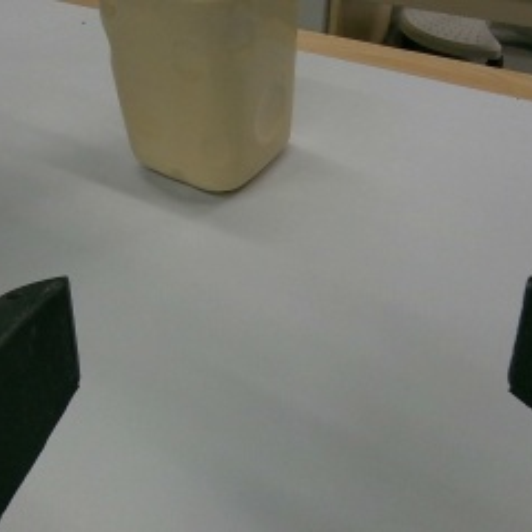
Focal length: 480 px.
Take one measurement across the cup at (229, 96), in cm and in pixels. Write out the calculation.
True size ≈ 9.6 cm
Edges: (118, 96), (291, 96)
Size in pixels = 291 − 118 = 173 px
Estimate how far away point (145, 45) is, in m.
0.227
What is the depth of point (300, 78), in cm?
38.3
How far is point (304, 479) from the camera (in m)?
0.167
